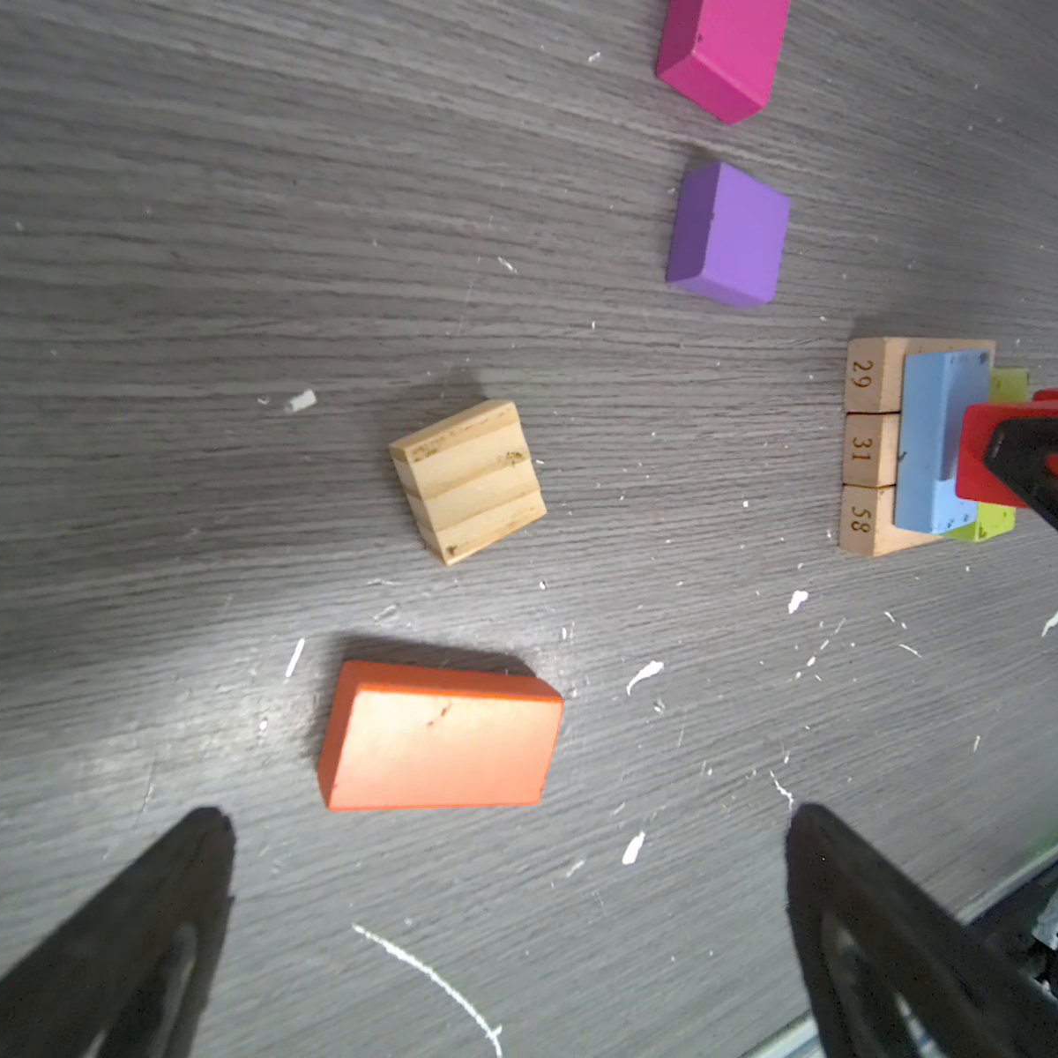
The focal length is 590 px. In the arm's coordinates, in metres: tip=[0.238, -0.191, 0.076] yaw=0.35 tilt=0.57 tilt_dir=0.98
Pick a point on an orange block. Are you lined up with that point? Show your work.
Orange block: pixel (439, 737)
Spot straight below the gripper: (391, 703)
Error right in the picture ≈ 0.013 m
Error up in the picture ≈ -0.012 m
Picture right, in the arm's axes = (cos(yaw), sin(yaw)) = (cos(0.35), sin(0.35)) = (0.939, 0.343)
Picture up, in the arm's axes = (-sin(yaw), cos(yaw)) = (-0.343, 0.939)
Move = error right × picture right + error up × picture up = 0.013 × (0.939, 0.343) + (-0.012) × (-0.343, 0.939) = (0.016, -0.007) m
Goal = tip + move = (0.238, -0.191) + (0.016, -0.007) = (0.254, -0.198) m
Length of the move = √(0.016² + (-0.007)²) = 0.017 m
Lined up (within 0.02 m)? 0.017 < 0.02, so yes
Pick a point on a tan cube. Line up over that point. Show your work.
Tan cube: pixel (468, 481)
Spot straight below the gripper: (391, 703)
Error right in the picture ≈ 0.020 m
Error up in the picture ≈ 0.049 m
Picture right, in the arm's axes = (cos(yaw), sin(yaw)) = (cos(0.35), sin(0.35)) = (0.939, 0.343)
Picture up, in the arm's axes = (-sin(yaw), cos(yaw)) = (-0.343, 0.939)
Move = error right × picture right + error up × picture up = 0.020 × (0.939, 0.343) + 0.049 × (-0.343, 0.939) = (0.002, 0.053) m
Goal = tip + move = (0.238, -0.191) + (0.002, 0.053) = (0.240, -0.138) m
Length of the move = √(0.002² + 0.053²) = 0.053 m
Lined up already (within 0.02 m)? 0.053 ≥ 0.02, so no
